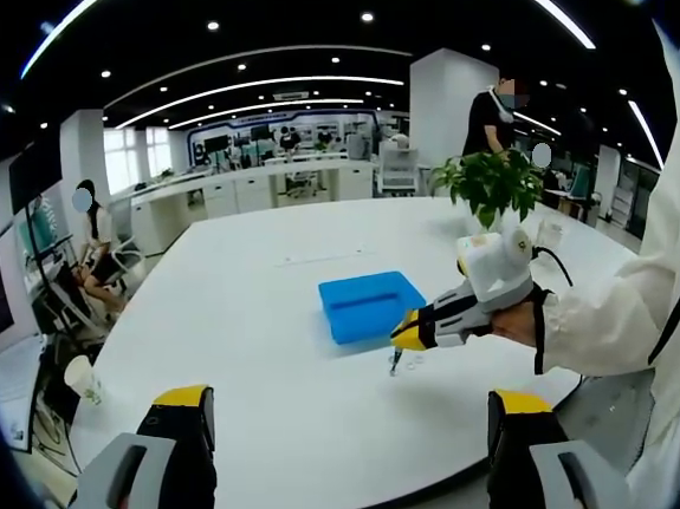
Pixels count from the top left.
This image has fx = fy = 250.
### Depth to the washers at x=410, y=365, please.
340 mm.

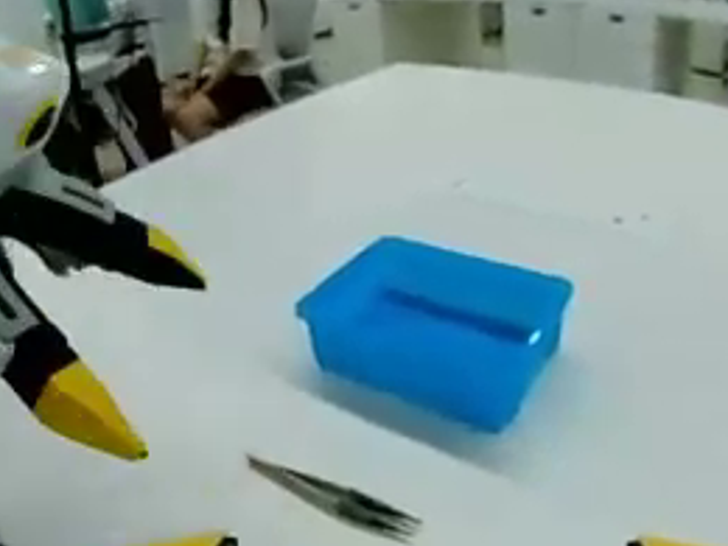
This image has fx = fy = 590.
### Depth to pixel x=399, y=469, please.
347 mm.

